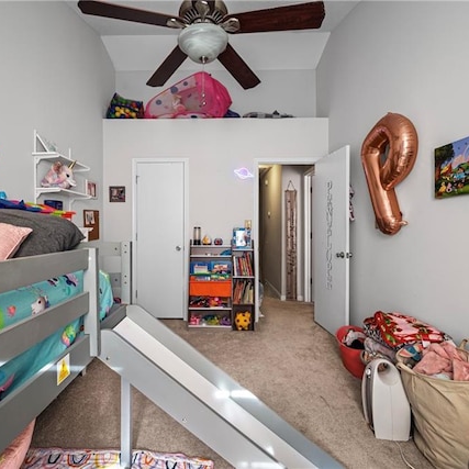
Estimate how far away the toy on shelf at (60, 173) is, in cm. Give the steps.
Edge pixels: (40, 182), (75, 182)
Real size ≈ 28.9 cm
Size in pixels = 75 - 40 = 35 px
Focal length ≈ 280 px
Distance = focal length · real size / size in pixels = 280 · 28.9 / 35 = 231.2 cm
